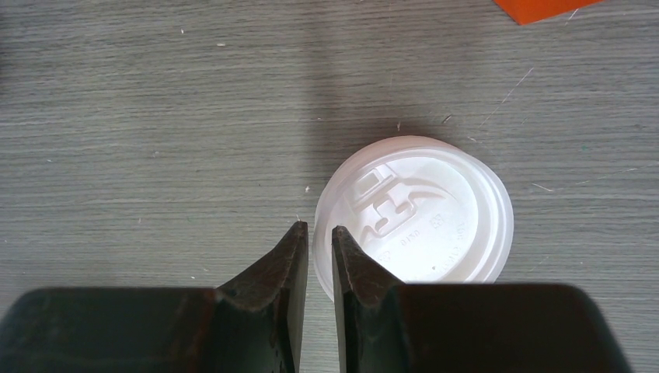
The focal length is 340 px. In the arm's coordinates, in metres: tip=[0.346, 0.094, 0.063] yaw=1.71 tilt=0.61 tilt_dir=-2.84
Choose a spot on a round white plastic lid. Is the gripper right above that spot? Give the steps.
Round white plastic lid: pixel (417, 198)
Going straight down, the gripper lands at: (324, 213)
Offset right in the image: about 0.047 m
Offset up in the image: about 0.009 m
Image right, in the arm's axes = (cos(yaw), sin(yaw)) = (cos(1.71), sin(1.71)) = (-0.139, 0.990)
Image up, in the arm's axes = (-sin(yaw), cos(yaw)) = (-0.990, -0.139)
Move = offset right * image right + offset up * image up = 0.047 * (-0.139, 0.990) + 0.009 * (-0.990, -0.139) = (-0.015, 0.045) m
New position = tip + move = (0.346, 0.094) + (-0.015, 0.045) = (0.331, 0.139) m
Length of the move = sqrt((-0.015)^2 + 0.045^2) = 0.047 m
Lined up (within 0.02 m)? 0.047 >= 0.02, so no
